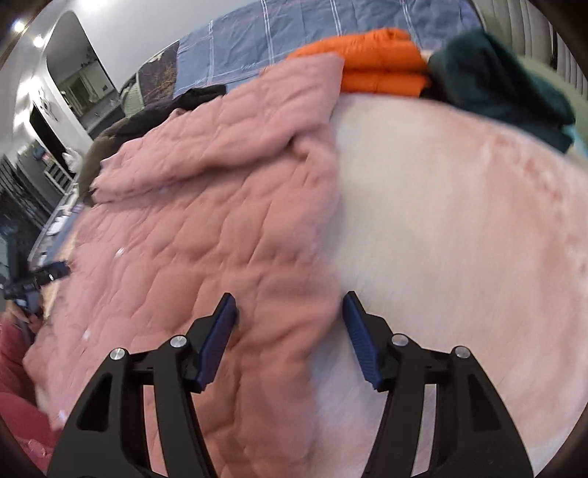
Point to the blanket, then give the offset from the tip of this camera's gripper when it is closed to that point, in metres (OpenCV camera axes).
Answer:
(459, 239), offset (0.103, -0.037, -0.017)

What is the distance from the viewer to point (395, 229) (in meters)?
0.132

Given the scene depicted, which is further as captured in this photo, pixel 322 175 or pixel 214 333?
pixel 322 175

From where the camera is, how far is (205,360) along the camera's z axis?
2.79 inches

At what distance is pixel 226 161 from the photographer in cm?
20.3

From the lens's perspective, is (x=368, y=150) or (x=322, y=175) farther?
(x=368, y=150)

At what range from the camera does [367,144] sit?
0.623 ft

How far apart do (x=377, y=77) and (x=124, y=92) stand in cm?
177.5

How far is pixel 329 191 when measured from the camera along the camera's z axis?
14.4cm

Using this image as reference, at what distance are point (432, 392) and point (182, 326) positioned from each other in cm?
15.4

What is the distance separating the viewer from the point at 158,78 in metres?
0.954

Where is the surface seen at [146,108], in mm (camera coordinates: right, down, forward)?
(-341, -310, 388)

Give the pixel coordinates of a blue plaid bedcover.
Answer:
(294,29)

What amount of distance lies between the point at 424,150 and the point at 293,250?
0.148 m

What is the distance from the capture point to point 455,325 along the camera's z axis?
9.0cm

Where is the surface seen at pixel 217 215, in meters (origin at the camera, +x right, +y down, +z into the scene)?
(-0.061, -0.021, 0.180)

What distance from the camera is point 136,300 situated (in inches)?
6.18

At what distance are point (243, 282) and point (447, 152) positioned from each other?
0.647ft

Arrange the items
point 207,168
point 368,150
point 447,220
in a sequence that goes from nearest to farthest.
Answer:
1. point 447,220
2. point 368,150
3. point 207,168

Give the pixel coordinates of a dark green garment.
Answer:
(506, 88)
